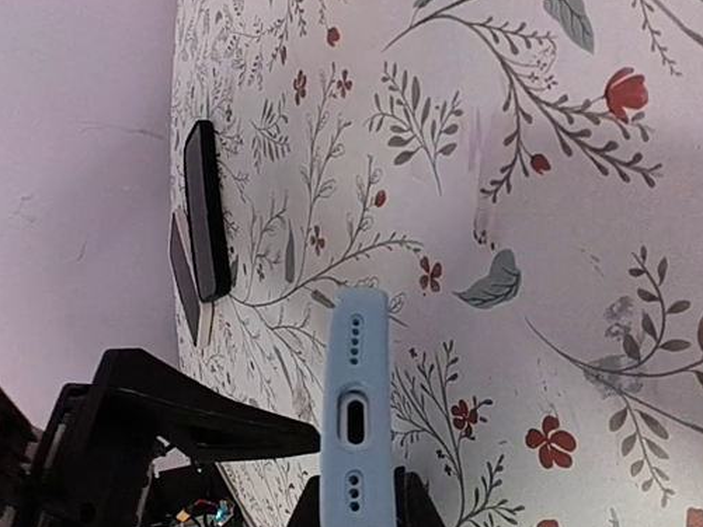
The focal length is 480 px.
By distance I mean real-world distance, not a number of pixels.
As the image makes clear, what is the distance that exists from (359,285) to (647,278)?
0.409ft

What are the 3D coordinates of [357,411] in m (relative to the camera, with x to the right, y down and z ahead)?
(0.001, 0.026, 0.082)

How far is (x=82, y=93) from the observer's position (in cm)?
54.4

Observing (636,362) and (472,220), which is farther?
(472,220)

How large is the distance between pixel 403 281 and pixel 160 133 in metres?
0.559

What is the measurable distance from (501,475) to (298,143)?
0.181 metres

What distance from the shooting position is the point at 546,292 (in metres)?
0.119

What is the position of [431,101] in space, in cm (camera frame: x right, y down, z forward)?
(2.6, -5.3, 14.9)

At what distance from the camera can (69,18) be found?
0.506m

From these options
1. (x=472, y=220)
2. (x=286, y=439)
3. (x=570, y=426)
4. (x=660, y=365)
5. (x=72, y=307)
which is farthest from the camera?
(x=72, y=307)

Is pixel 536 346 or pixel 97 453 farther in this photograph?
pixel 97 453

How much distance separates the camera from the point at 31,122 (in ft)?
1.698

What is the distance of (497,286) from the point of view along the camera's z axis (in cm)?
13.4

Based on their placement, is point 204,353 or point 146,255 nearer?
point 204,353

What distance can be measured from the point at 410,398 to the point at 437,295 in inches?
1.79

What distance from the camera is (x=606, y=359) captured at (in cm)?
10.4

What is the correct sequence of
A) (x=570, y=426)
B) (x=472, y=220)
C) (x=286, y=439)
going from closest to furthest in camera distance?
1. (x=570, y=426)
2. (x=472, y=220)
3. (x=286, y=439)

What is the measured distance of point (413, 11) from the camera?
0.495 feet

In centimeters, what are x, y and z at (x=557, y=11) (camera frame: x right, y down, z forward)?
(5.3, -6.4, 10.2)

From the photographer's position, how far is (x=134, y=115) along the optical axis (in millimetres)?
590

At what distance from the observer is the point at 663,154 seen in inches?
3.38

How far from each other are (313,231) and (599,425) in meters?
0.162

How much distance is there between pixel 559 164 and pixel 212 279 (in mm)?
303
